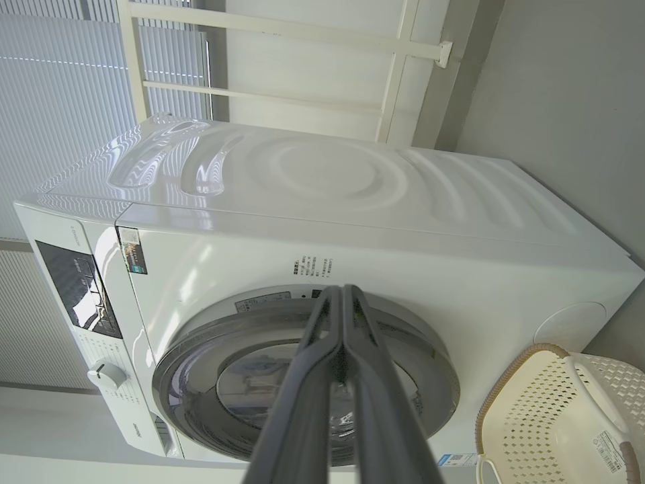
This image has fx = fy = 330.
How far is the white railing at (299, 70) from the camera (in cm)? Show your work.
Actual size ≈ 87.1 cm
Endpoints: (128, 70), (402, 70)
Apparent size = 402 − 128 = 274 px
Distance = focal length × actual size / apparent size = 330 × 87.1 / 274 = 104.9 cm
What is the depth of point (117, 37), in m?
1.101
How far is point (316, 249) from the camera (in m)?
0.403
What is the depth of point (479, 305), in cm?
46.1
